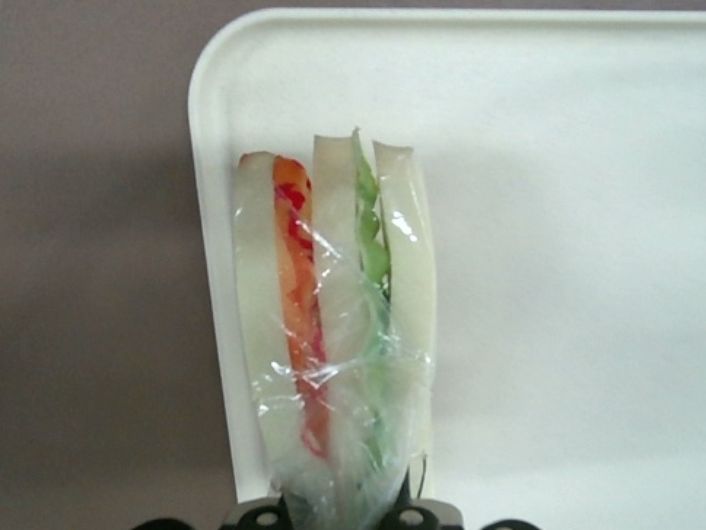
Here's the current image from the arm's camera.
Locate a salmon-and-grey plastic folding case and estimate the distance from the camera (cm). I don't see any salmon-and-grey plastic folding case in this image.
Determine the distance from the spot at pixel [581, 438] to the spot at pixel [515, 237]. Answer in cm. Use a full sentence. Measured point to point, the spot at pixel [581, 438] and the spot at pixel [515, 237] are 10.0 cm apart.
